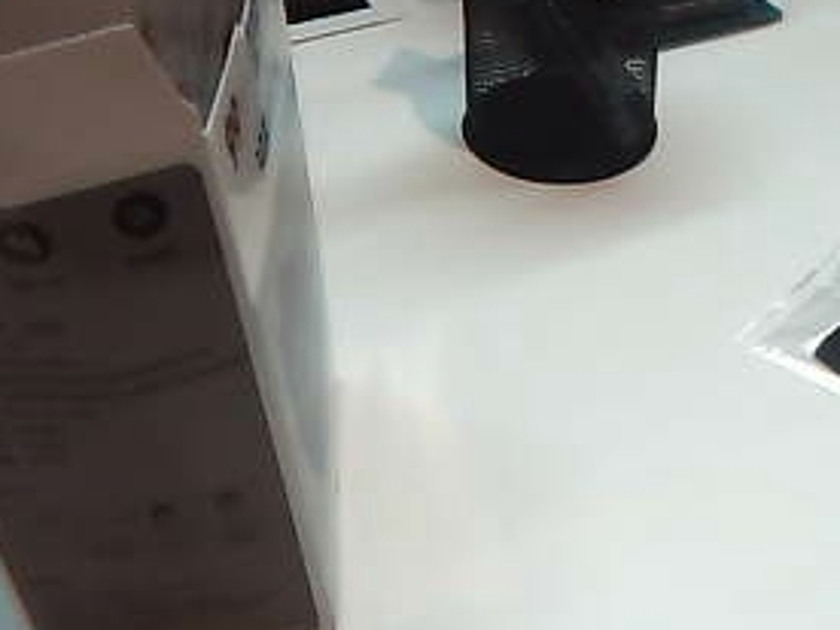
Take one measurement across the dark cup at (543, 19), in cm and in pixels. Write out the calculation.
Real size ~ 7.6 cm
Opposite edges: (467, 19), (655, 19)
Apparent size = 655 - 467 = 188 px
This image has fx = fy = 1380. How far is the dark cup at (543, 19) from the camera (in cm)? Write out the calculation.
Distance from the camera = focal length * real size / apparent size = 1380 * 7.6 / 188 = 55.8 cm
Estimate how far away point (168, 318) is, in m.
0.302
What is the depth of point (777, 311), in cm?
51.3
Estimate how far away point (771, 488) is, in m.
0.448
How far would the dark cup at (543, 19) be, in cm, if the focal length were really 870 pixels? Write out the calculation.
Distance from the camera = focal length * real size / apparent size = 870 * 7.6 / 188 = 35.2 cm
